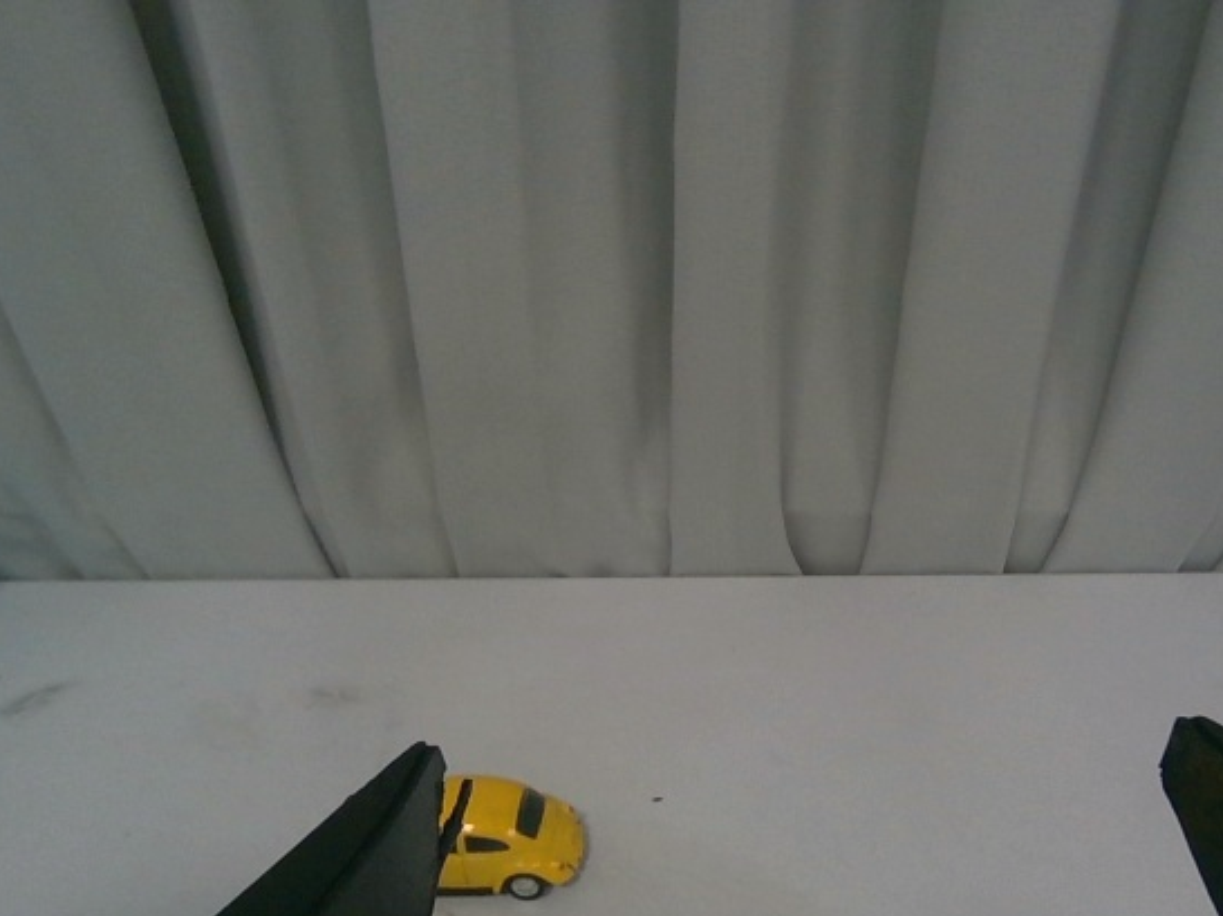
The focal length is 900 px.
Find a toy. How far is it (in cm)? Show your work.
Position in the image: (520, 845)
Endpoints: (457, 835), (586, 842)
Apparent size = sqrt((586 - 457)**2 + (842 - 835)**2) = 129 px
True size ~ 5.5 cm
Depth = focal length * true size / apparent size = 900 * 5.5 / 129 = 38.4 cm
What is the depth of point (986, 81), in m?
0.394
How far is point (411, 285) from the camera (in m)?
0.453
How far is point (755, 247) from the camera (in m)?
0.435
